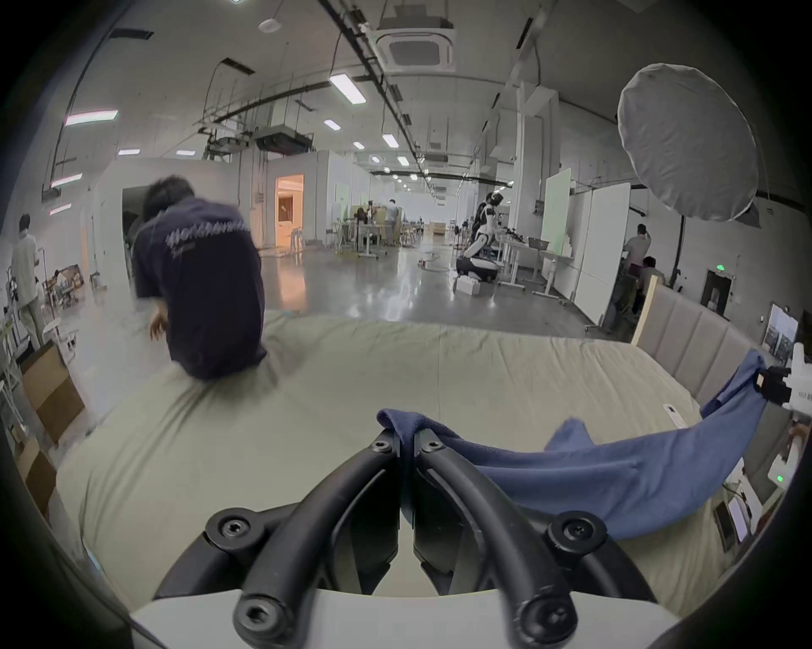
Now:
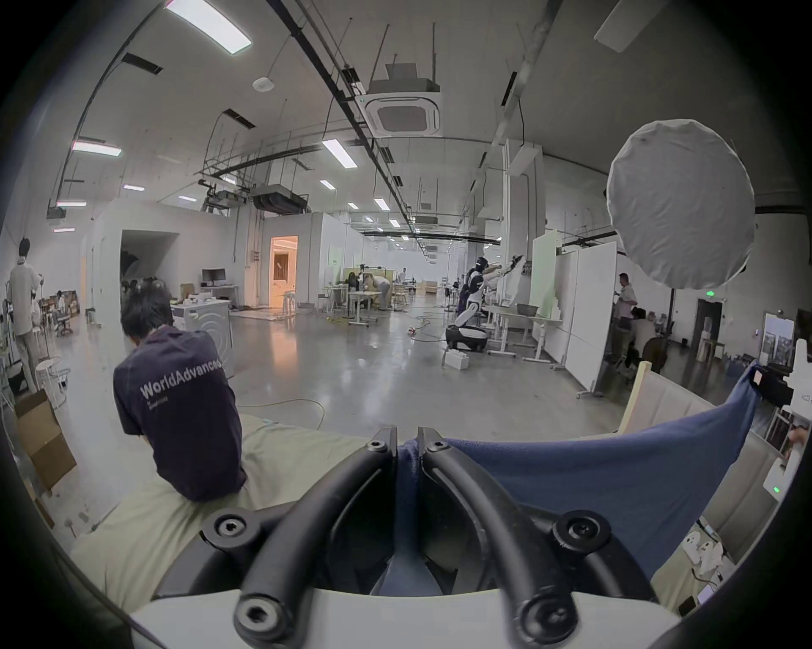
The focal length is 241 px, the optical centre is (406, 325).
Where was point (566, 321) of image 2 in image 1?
[577, 258]
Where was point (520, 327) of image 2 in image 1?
[530, 266]
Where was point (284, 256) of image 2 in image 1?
[289, 199]
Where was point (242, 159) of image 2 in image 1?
[243, 103]
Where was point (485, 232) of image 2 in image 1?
[496, 174]
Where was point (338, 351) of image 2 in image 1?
[347, 282]
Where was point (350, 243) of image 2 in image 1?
[357, 181]
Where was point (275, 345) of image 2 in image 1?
[283, 279]
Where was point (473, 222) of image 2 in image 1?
[484, 162]
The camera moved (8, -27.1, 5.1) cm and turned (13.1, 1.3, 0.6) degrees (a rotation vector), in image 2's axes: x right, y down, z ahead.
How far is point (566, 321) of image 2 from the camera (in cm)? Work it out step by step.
Same point in image 1: (577, 258)
Lens distortion: too large to triangulate
Depth by eye ≈ 317.4 cm
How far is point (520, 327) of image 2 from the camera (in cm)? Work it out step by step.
Same point in image 1: (530, 266)
Lens distortion: too large to triangulate
Depth by eye ≈ 523.8 cm
